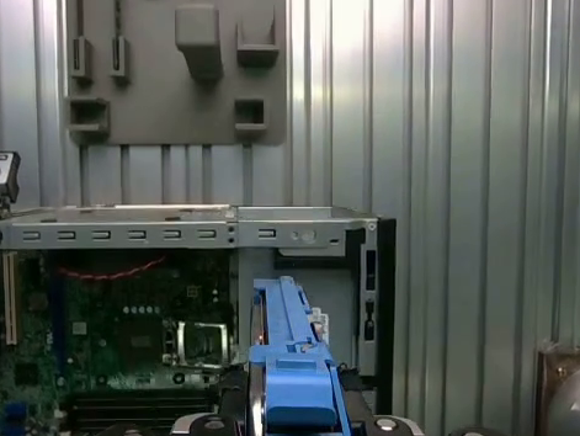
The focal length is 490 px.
<question>depth from camera for the spot at (111, 349)
Report lengths in centimetres. Answer in a sentence.</question>
<answer>Along the camera's viewing axis, the spot at (111, 349) is 45.4 cm out.</answer>
<question>Between the spot at (526, 228) and the spot at (0, 22), how far is it? Report lengths in centimetres. Answer in a sentence.</question>
<answer>The real-world distance between the spot at (0, 22) and the spot at (526, 228) is approximately 55.2 cm.</answer>
<question>What distance is the spot at (432, 94) from the camera at? Report lengths in centimetres. Answer in a sentence.</question>
<answer>Looking through the camera, the spot at (432, 94) is about 48.8 cm away.</answer>
<question>Could you tell me how far apart the spot at (487, 367) and the spot at (111, 349) really are? Report lengths in centimetres. Answer in a sentence.</question>
<answer>As the crow flies, the spot at (487, 367) to the spot at (111, 349) is 37.8 cm.</answer>
<question>Now determine: the spot at (0, 22) or the spot at (526, 228), which is farther from the camera? Answer in a sentence.</question>
<answer>In this photo, of the spot at (0, 22) and the spot at (526, 228), the more distant one is the spot at (526, 228).</answer>
<question>How far does the spot at (571, 49) sit from the spot at (372, 57)? Report lengths in centimetres. Answer in a sentence.</question>
<answer>Measured in 3D, the distance from the spot at (372, 57) to the spot at (571, 49) is 20.2 cm.</answer>
